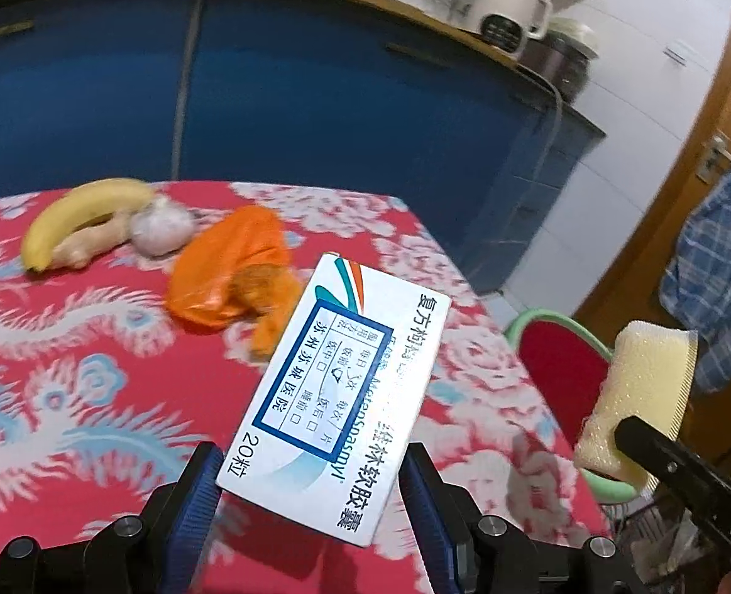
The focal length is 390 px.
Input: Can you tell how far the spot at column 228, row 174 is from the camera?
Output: I'd say 22.2 inches.
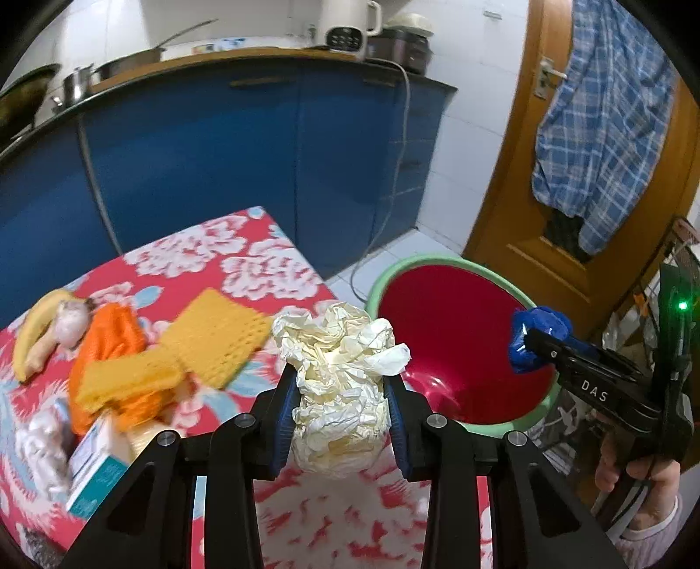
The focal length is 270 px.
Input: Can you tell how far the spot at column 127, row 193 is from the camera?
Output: I'd say 13.7 inches.
